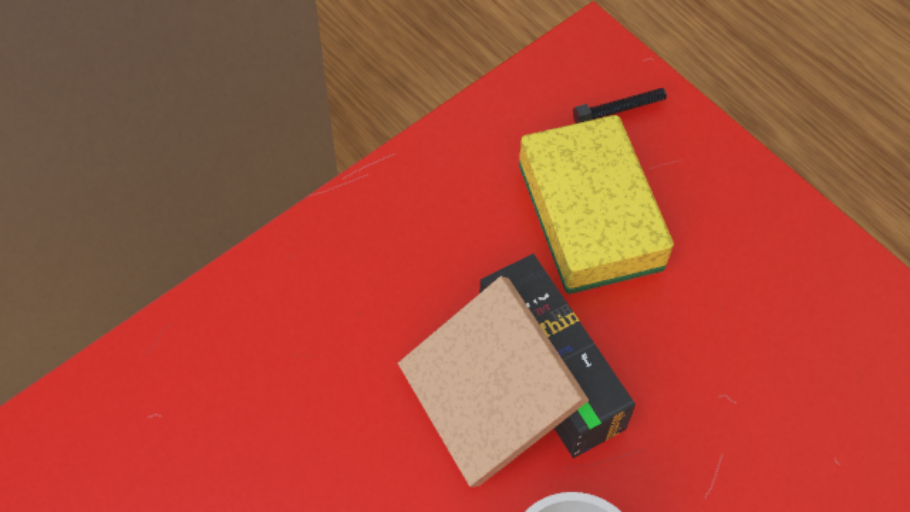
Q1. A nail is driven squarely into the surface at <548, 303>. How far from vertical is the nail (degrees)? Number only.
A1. 0

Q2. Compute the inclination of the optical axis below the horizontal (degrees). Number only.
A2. 61

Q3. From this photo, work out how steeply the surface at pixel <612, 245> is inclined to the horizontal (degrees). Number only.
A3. 0

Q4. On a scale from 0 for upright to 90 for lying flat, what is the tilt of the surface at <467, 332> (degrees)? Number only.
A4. 55

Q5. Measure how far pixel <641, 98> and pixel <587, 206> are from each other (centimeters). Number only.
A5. 9.9

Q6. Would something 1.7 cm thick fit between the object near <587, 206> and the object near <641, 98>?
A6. No.

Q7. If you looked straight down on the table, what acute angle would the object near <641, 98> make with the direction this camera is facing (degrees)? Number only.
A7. 69

